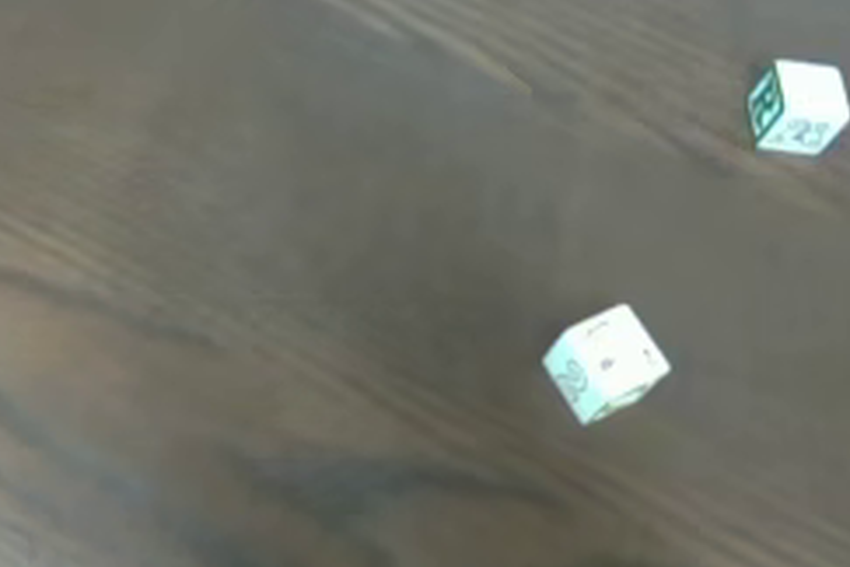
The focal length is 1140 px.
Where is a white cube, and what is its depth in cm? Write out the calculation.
Location: (606, 365)
Endpoints: (561, 391), (648, 333)
Span in the image = √((648 - 561)² + (391 - 333)²) = 105 px
Real span ≈ 4.0 cm
Distance = focal length × real span / span in the image = 1140 × 4.0 / 105 = 43.4 cm
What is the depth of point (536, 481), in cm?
42.7
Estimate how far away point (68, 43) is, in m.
0.506
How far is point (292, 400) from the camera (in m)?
0.432
